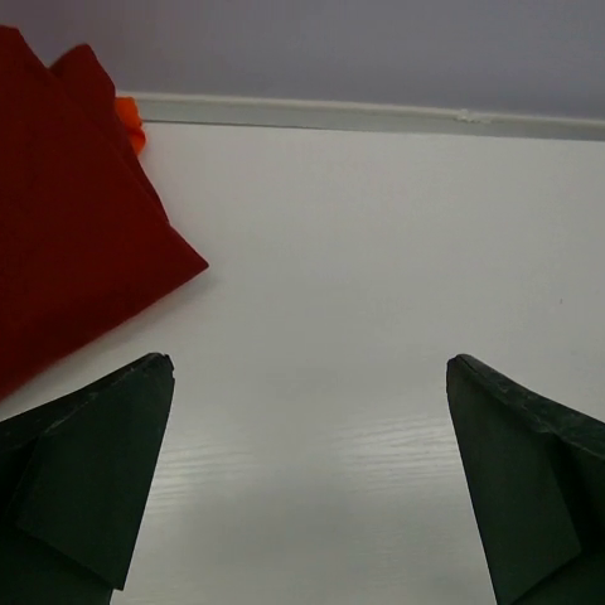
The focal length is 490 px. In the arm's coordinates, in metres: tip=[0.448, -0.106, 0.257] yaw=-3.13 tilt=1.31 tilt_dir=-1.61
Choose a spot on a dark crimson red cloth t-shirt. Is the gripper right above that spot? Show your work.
Dark crimson red cloth t-shirt: pixel (24, 214)
Spot straight below the gripper: (263, 459)
Error right in the image ≈ -0.172 m
Error up in the image ≈ 0.147 m
Image right, in the arm's axes = (cos(yaw), sin(yaw)) = (cos(-3.13), sin(-3.13)) = (-1.000, -0.012)
Image up, in the arm's axes = (-sin(yaw), cos(yaw)) = (0.012, -1.000)
Move = error right × image right + error up × image up = -0.172 × (-1.000, -0.012) + 0.147 × (0.012, -1.000) = (0.174, -0.145) m
Target = tip + move = (0.448, -0.106) + (0.174, -0.145) = (0.622, -0.251) m
Length of the move = √(0.174² + (-0.145)²) = 0.226 m
Lined up (within 0.02 m)? 0.226 ≥ 0.02, so no
